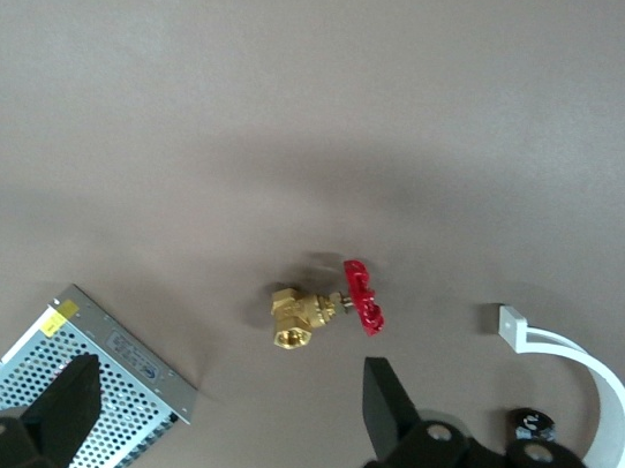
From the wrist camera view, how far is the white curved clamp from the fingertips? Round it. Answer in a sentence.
The distance from the fingertips to the white curved clamp is 35 cm.
